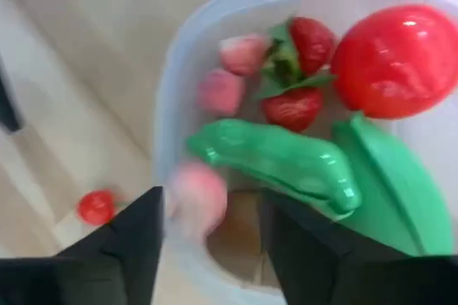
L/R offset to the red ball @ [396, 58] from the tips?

7.6 cm to the right.

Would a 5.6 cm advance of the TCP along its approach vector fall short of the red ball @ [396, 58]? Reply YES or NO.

NO.

